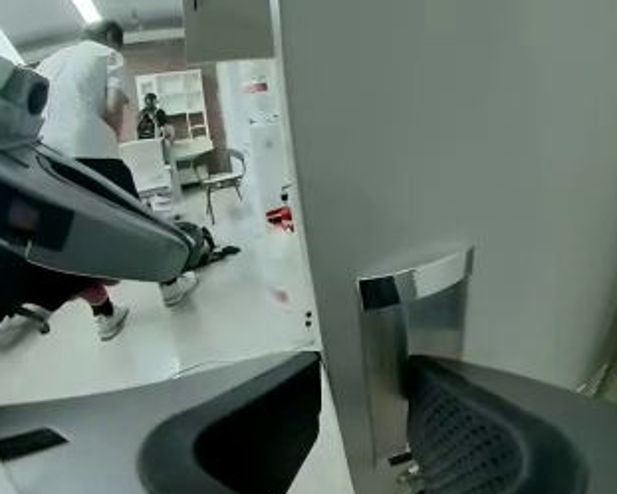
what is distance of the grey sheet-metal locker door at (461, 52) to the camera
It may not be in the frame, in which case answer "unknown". The camera is 76mm from the grey sheet-metal locker door at (461, 52).
